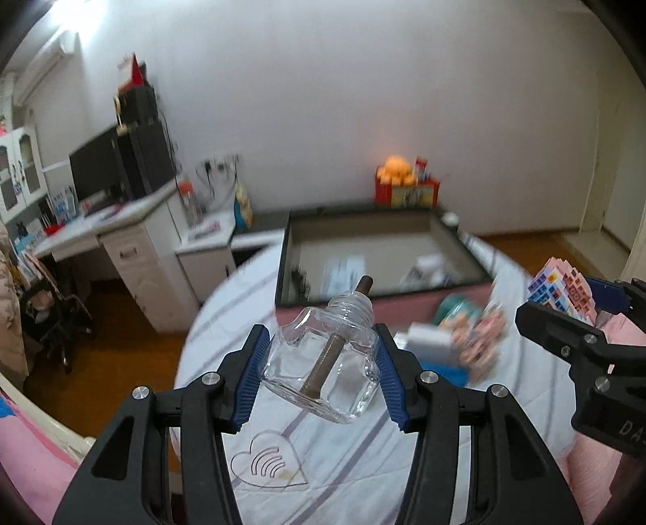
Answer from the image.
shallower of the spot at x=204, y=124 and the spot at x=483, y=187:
The spot at x=204, y=124
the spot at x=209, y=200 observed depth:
1.3 metres
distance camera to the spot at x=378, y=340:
0.1 metres
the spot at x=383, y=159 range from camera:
1.3 metres
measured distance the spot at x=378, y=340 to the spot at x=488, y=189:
1.9 metres
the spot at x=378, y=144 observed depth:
1.3 metres
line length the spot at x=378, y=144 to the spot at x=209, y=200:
1.0 metres
